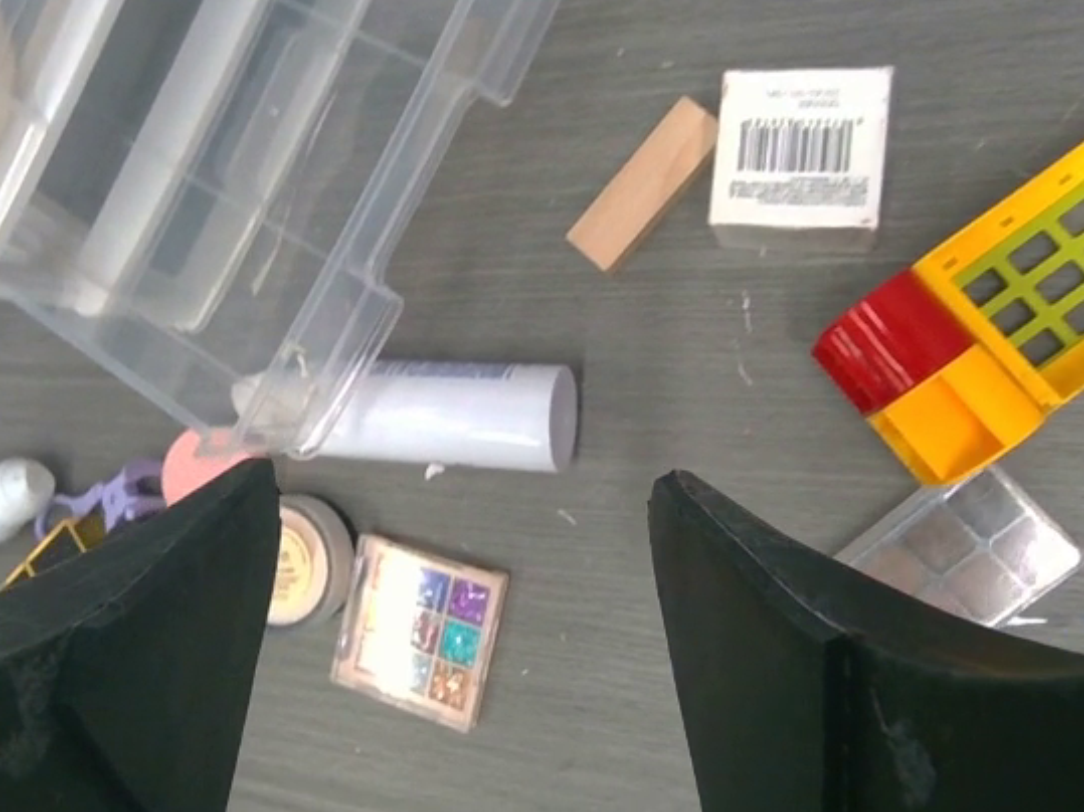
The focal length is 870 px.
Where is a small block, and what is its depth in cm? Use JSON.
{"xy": [634, 201], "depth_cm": 35.6}
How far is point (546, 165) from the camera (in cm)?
38.5
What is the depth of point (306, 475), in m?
0.42
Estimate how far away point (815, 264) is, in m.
0.34
